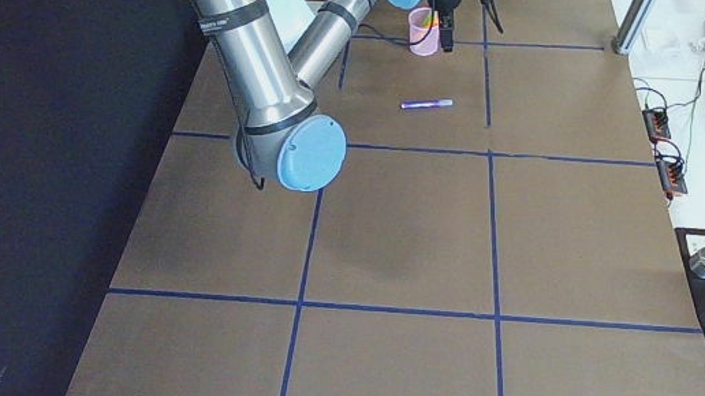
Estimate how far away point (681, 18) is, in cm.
168.8
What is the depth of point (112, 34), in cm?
112.9
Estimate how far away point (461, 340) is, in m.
0.981
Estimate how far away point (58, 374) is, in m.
1.047
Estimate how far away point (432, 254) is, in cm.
108.6
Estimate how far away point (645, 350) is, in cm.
97.1
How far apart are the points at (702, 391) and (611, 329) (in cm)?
18.0
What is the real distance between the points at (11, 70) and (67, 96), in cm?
15.9
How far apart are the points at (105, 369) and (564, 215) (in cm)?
98.8
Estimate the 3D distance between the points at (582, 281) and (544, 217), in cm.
16.1
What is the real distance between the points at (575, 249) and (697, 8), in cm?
114.1
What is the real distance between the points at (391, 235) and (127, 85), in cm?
73.9
